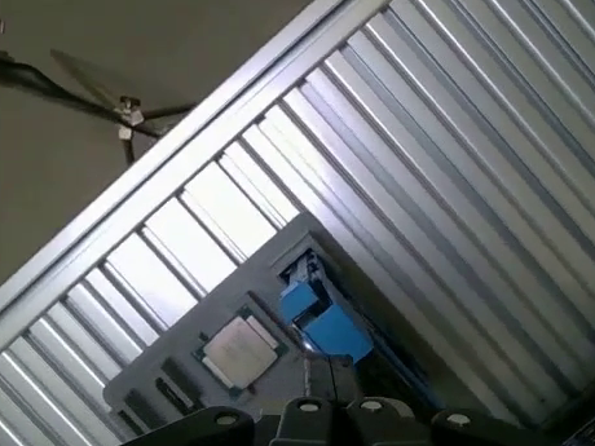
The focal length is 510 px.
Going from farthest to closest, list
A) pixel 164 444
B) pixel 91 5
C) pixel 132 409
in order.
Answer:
pixel 91 5, pixel 132 409, pixel 164 444

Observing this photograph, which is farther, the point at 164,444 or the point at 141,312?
the point at 141,312

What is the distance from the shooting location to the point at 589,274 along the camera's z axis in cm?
37.8

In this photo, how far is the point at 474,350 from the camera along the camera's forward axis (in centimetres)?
38.1

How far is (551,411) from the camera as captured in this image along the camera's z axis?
15.12 inches

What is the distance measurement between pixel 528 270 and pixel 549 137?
0.099m

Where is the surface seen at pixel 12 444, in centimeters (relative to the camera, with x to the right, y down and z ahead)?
(-21.9, 17.0, 38.5)

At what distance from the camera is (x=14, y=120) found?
1.157 meters

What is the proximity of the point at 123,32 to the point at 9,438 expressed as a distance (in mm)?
967

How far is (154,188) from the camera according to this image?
373mm

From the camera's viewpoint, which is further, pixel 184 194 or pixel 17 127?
pixel 17 127

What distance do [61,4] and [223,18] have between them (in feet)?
1.185

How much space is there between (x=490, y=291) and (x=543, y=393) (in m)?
0.089

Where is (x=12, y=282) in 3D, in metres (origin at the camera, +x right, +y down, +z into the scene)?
(-0.212, 0.044, 0.375)

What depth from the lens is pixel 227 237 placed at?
376mm

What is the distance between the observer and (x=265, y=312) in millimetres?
367

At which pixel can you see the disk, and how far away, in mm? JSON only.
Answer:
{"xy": [324, 325], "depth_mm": 220}

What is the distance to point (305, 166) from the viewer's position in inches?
14.71
